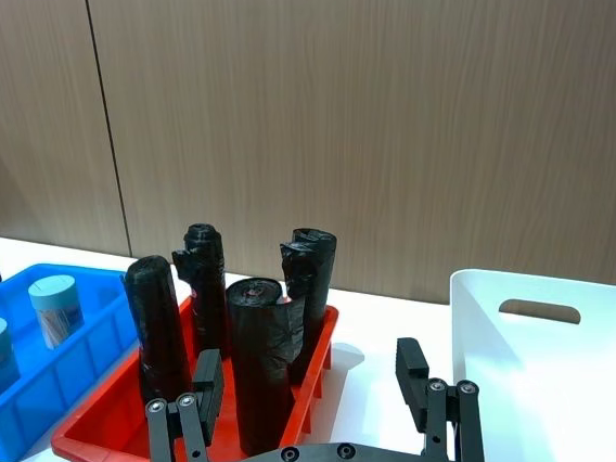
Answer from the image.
Seen from the camera, point (399, 252) lies further off than point (573, 154) by about 0.109 m.
Point (573, 154) lies at a distance from the blue box near (20, 423) of about 0.644 m.
The actual distance between point (485, 342) and point (20, 450) is close to 0.480 m.
Going straight from point (399, 252) to point (143, 27) covers 0.487 m.
Comparing the blue box near (20, 423) with point (143, 27), the object at greater depth is point (143, 27).
